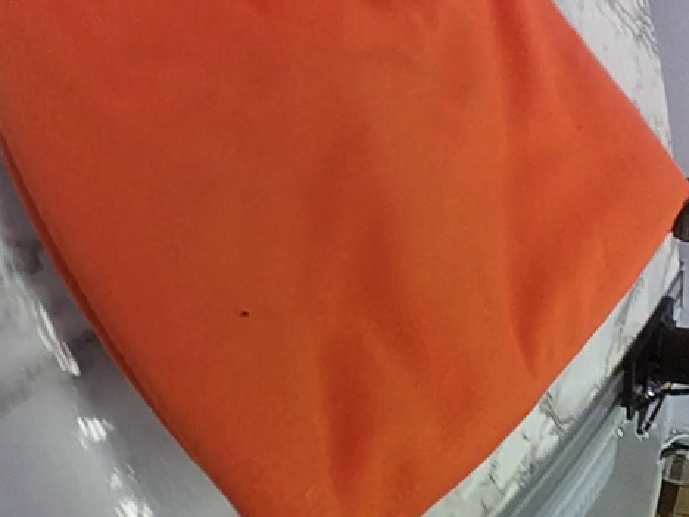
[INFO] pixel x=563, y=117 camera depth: 8.6 inches
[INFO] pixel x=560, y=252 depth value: 7.9 inches
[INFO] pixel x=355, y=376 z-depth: 5.4 inches
